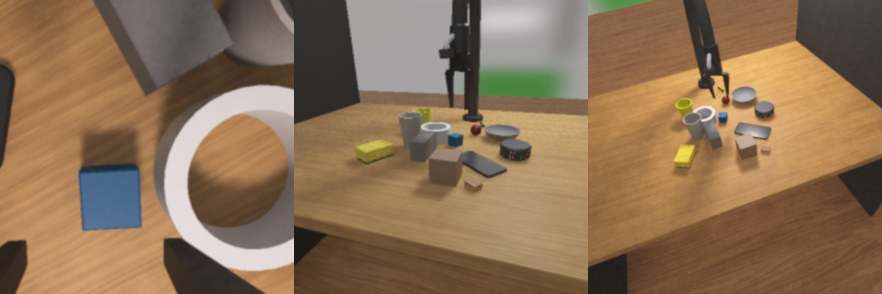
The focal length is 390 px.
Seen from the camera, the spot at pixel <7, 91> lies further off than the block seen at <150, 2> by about 0.040 metres.
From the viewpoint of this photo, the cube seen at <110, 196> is 0.225 metres away.
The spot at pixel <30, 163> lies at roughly 0.253 metres from the camera.
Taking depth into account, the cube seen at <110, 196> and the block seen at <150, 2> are 0.103 metres apart.
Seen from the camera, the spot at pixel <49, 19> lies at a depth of 0.250 metres.
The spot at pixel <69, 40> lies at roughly 0.252 metres from the camera.
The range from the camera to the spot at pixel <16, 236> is 0.254 metres.
